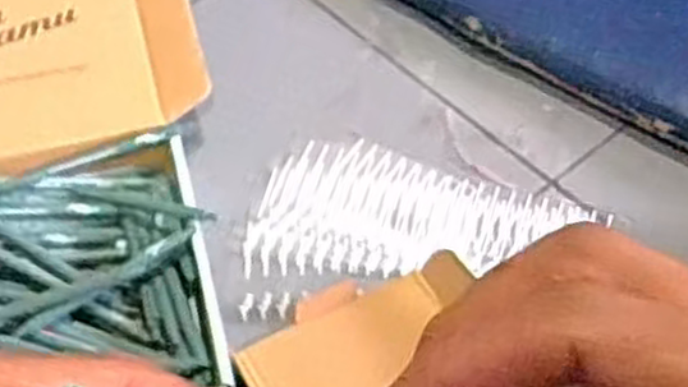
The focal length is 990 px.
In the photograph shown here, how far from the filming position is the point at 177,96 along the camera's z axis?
0.845 metres

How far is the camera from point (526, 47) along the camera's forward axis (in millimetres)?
922

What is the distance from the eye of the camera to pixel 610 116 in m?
0.884

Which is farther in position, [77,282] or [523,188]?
[523,188]

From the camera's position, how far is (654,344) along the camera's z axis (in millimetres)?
159

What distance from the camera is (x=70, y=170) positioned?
0.820 meters

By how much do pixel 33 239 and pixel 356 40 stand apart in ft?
1.143

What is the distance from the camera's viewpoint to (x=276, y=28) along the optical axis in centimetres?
95.7

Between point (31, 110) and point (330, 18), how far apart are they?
11.61 inches

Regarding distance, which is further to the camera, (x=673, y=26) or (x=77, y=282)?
(x=673, y=26)

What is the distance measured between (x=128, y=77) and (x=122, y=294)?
0.653ft

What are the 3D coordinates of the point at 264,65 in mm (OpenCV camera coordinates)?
(-72, -118, 922)

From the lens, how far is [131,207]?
809 millimetres

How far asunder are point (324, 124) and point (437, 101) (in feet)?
0.349

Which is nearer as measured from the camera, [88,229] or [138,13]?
[88,229]

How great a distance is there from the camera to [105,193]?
814 mm

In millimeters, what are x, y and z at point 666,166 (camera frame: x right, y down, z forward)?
(285, -24, 845)

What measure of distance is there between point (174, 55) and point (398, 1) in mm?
243

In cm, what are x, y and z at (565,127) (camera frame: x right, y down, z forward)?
(20.3, -6.1, 88.4)

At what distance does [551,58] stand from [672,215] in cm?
19.5

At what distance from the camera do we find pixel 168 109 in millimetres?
840
